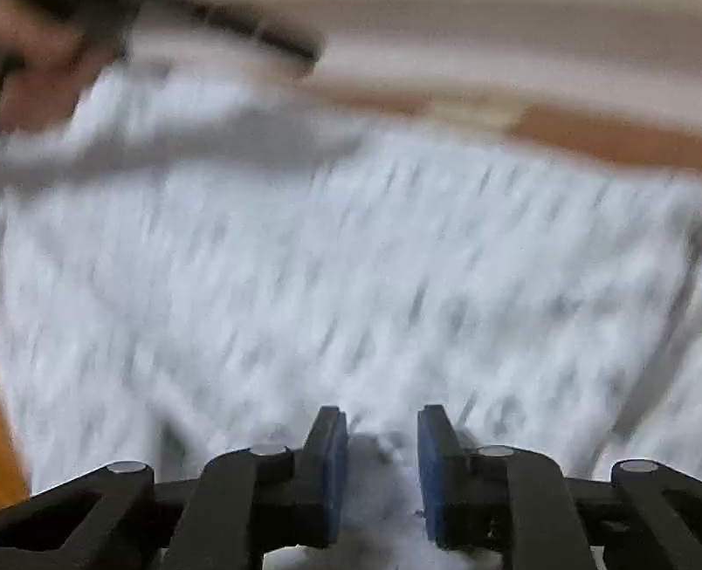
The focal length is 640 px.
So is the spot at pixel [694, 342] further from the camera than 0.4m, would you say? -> No
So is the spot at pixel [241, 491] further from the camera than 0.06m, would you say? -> Yes
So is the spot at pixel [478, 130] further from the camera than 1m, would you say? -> No
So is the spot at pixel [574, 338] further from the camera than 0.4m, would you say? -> No
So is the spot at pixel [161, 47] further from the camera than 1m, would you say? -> No
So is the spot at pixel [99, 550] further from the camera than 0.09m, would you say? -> No
